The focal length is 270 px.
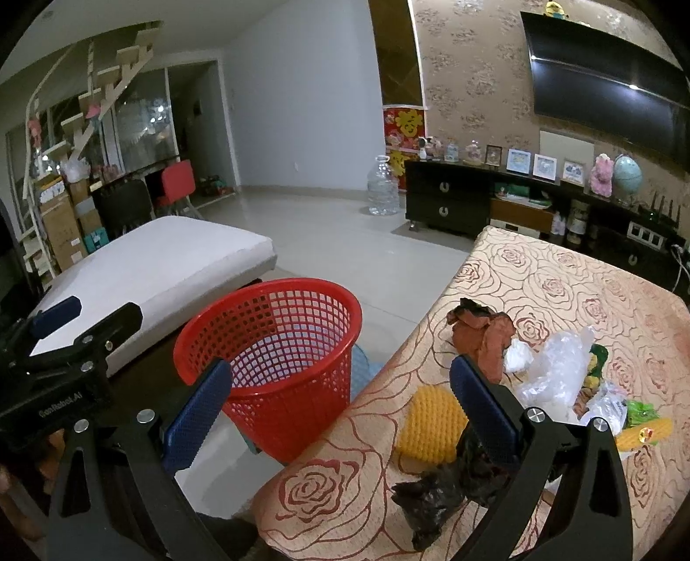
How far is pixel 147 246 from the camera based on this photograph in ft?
2.163

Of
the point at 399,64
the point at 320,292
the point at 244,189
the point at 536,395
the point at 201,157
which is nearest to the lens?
the point at 536,395

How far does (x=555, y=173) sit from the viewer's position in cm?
94.6

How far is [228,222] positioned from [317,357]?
2242 millimetres

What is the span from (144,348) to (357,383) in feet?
1.395

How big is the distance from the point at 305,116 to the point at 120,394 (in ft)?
8.482

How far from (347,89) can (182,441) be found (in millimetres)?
2392

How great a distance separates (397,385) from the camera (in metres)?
0.268

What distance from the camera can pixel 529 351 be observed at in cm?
26.3

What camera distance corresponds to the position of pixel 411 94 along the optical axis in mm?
1528

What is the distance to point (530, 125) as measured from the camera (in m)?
1.147

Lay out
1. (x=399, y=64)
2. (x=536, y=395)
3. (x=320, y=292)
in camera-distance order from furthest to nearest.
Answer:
1. (x=399, y=64)
2. (x=320, y=292)
3. (x=536, y=395)

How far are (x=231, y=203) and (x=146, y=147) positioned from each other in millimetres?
1435

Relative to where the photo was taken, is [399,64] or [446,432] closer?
[446,432]

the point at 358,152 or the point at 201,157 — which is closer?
the point at 358,152

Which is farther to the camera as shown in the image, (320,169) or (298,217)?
(320,169)

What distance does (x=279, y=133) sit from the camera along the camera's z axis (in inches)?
100.59

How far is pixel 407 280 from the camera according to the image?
1173 millimetres

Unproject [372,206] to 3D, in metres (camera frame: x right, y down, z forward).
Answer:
(0.202, -0.552, 1.953)

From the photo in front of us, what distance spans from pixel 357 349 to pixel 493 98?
172.2 centimetres

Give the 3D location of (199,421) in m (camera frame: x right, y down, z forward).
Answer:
(-0.050, 0.048, 0.073)

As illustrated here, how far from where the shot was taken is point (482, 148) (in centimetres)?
118.7

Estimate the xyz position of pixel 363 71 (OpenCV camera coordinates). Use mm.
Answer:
(151, -1636, 1645)
